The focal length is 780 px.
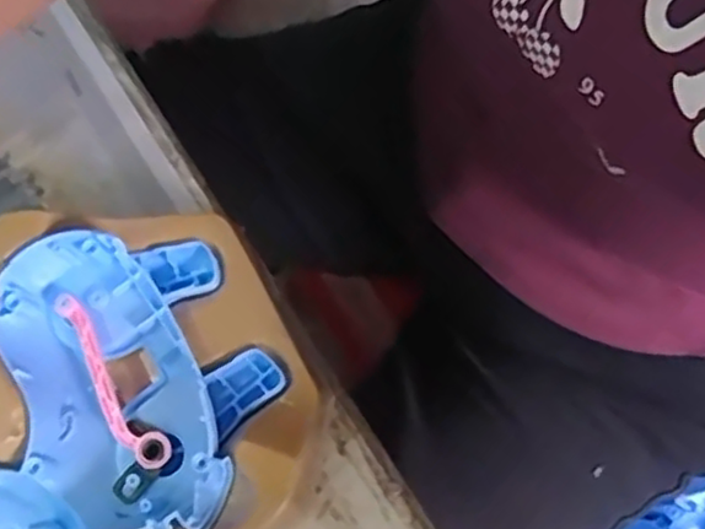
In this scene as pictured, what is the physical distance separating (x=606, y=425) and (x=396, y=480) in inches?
6.17

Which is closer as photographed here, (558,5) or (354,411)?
(558,5)

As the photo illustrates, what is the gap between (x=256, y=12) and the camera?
1.27m

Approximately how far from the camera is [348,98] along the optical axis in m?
0.58

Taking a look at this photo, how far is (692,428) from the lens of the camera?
43.4cm

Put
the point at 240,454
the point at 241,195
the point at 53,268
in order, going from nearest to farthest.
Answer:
the point at 240,454 < the point at 53,268 < the point at 241,195

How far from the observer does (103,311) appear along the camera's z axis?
12.46 inches

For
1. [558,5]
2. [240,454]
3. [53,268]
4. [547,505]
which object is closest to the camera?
[558,5]

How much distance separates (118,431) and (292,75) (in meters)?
0.35

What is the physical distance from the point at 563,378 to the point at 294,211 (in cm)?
23.6

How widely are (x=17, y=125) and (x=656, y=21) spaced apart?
0.996 feet

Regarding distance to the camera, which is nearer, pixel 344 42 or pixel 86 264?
pixel 86 264

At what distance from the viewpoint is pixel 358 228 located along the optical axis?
0.57 metres

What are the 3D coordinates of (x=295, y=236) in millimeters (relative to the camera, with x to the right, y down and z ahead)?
(-42, -21, 568)

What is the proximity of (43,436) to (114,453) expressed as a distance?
0.03 meters

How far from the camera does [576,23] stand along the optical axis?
24.0cm

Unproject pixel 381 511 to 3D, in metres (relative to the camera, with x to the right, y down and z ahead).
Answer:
(0.012, 0.102, 0.321)

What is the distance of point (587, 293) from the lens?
1.274 ft

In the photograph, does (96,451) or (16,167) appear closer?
(96,451)

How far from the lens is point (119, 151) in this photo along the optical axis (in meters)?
0.38

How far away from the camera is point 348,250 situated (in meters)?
0.57

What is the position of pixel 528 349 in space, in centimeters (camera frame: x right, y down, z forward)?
(9.9, 4.7, 43.8)

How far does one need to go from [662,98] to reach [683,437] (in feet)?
0.90
